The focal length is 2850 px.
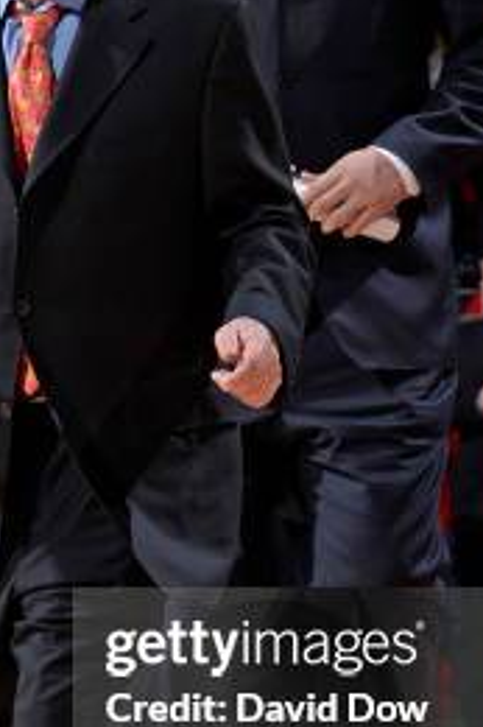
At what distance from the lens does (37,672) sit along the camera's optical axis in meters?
3.76

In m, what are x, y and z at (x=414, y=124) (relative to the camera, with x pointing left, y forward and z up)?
(-0.29, 4.86, 0.41)

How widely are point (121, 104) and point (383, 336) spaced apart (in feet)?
3.62

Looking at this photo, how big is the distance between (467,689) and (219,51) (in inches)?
229

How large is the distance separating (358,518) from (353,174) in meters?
0.60

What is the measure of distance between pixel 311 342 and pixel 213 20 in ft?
3.25

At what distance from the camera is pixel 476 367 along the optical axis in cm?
1031

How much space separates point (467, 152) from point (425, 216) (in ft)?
0.48

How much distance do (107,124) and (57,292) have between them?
249 mm

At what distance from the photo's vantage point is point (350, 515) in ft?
16.1

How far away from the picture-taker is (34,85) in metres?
3.97

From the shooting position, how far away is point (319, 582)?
4910mm

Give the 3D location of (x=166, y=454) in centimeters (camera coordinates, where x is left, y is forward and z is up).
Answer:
(10, 389, -12)

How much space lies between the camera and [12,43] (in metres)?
4.01

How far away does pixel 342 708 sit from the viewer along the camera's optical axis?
4.87 m

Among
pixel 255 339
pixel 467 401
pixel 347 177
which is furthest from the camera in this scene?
pixel 467 401

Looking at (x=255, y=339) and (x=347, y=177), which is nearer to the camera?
(x=255, y=339)

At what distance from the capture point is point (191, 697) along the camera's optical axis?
439 cm

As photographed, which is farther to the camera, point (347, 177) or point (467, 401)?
point (467, 401)

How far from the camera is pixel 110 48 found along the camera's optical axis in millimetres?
3941

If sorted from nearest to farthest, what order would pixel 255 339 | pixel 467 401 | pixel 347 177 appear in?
pixel 255 339 → pixel 347 177 → pixel 467 401

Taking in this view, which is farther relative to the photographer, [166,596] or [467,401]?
[467,401]

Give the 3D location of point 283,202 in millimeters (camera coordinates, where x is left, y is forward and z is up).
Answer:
(-58, 3972, 223)
